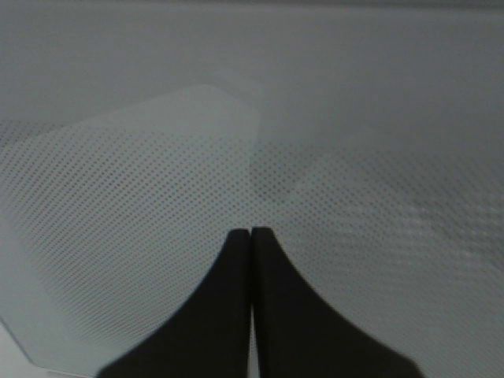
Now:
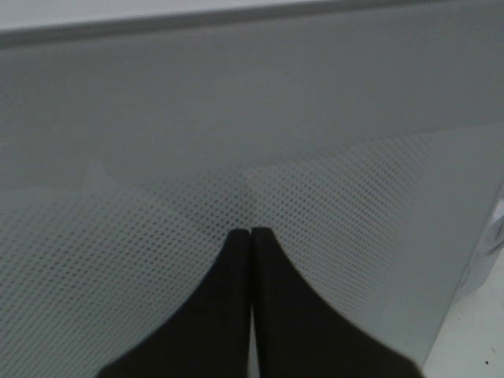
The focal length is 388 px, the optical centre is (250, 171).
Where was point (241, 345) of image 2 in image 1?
on the gripper
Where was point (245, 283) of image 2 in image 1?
on the gripper
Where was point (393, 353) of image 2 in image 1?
on the gripper
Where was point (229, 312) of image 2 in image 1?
on the gripper
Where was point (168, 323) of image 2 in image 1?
on the gripper
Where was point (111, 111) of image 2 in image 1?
out of view
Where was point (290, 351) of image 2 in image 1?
on the gripper
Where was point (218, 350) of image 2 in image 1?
on the gripper
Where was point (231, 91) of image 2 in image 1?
out of view
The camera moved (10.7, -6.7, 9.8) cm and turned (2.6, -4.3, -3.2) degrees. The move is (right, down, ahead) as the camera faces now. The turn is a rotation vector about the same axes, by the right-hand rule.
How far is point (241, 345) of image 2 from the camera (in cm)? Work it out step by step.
In image 1: it moves with the camera, so can't triangulate
Depth by eye ≈ 6.5 cm
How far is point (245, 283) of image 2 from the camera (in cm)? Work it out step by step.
In image 1: it moves with the camera, so can't triangulate
Depth by eye ≈ 9.0 cm
